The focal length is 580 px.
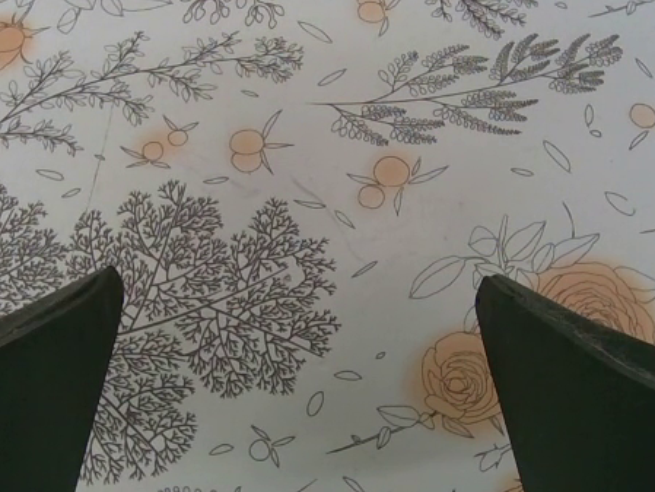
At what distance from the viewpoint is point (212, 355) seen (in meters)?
0.168

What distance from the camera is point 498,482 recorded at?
6.53 inches

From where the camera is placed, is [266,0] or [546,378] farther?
[266,0]

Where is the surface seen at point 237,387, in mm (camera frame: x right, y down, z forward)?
(-26, 41, 166)

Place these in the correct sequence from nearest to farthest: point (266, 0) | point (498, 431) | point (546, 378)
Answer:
point (546, 378) → point (498, 431) → point (266, 0)

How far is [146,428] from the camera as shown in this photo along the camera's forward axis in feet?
0.532

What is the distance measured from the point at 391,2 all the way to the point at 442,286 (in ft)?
0.334

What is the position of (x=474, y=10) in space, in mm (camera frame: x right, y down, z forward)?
(52, -84, 201)

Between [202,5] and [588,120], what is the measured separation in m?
0.138

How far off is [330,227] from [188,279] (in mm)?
46

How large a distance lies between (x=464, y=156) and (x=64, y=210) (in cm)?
12.8

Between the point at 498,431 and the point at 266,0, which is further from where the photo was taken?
the point at 266,0

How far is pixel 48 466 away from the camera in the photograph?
110mm

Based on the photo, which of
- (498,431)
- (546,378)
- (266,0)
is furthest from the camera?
(266,0)

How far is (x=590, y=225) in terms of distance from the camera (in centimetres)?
18.5

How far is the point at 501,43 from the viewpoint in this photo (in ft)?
0.652

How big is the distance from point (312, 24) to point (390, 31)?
0.089 feet

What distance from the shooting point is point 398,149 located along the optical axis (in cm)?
18.7

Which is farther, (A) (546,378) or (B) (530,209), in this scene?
(B) (530,209)

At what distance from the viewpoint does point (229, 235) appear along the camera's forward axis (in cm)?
17.6

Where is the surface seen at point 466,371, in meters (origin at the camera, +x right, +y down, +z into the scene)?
(0.040, 0.037, 0.172)

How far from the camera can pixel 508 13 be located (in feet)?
0.662

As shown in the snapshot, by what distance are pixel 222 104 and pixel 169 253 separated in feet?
0.171
